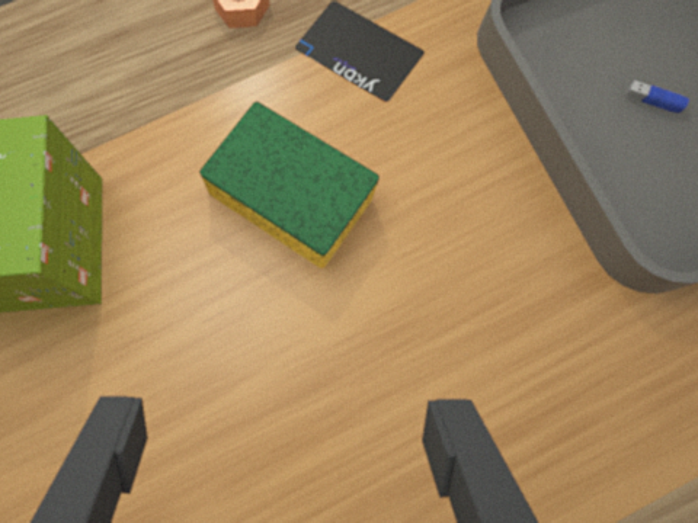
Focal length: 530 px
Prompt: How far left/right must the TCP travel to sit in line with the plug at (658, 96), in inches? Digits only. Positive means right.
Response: 10.3

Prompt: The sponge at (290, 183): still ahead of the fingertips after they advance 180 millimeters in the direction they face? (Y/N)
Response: Y

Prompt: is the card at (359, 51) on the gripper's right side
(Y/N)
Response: Y

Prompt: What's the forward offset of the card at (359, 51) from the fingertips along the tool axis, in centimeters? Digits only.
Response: 33.9

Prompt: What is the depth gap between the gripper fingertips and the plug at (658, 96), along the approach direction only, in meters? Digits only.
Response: 0.290

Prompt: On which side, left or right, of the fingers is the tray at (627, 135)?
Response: right

